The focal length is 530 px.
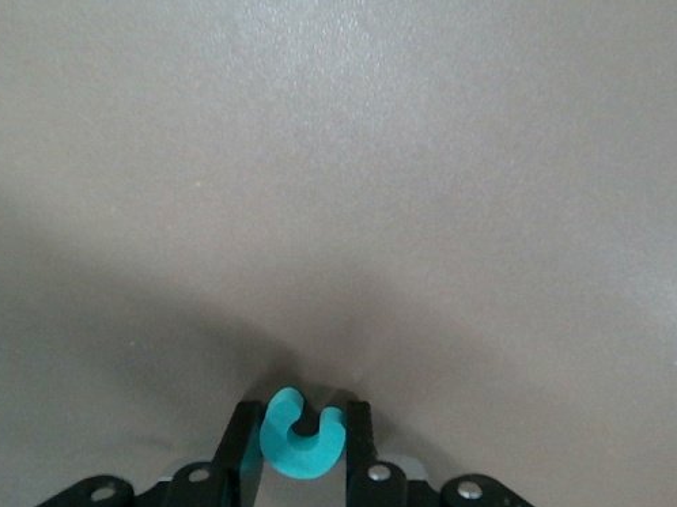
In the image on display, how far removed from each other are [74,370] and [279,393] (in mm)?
61

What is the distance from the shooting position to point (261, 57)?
0.145 metres

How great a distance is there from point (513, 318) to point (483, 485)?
60 millimetres

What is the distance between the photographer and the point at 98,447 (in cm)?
15.8

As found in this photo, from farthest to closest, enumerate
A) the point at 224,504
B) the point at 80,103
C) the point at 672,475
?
the point at 672,475
the point at 80,103
the point at 224,504

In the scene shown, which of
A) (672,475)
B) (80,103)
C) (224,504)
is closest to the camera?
(224,504)

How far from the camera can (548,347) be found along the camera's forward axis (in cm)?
16.0

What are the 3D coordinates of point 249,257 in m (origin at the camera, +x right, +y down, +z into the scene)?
(-0.026, 0.001, 0.152)

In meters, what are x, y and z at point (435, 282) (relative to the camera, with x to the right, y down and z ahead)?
(0.029, 0.008, 0.156)

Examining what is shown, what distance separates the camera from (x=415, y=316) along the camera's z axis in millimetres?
157

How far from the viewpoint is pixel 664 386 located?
0.537 feet

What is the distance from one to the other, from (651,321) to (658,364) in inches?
0.55

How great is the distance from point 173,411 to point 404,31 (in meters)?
0.129

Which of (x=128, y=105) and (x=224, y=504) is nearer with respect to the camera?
(x=224, y=504)

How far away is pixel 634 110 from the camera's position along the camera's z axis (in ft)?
0.500

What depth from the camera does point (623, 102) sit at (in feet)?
0.499

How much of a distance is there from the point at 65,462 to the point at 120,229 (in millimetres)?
73

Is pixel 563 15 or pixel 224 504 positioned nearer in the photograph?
pixel 224 504

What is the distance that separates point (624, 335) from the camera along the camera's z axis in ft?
0.528

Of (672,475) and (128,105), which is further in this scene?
(672,475)

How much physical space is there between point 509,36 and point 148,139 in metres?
0.106

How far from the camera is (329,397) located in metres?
0.159

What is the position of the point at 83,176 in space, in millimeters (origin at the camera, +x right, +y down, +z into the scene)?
(-72, -22, 147)
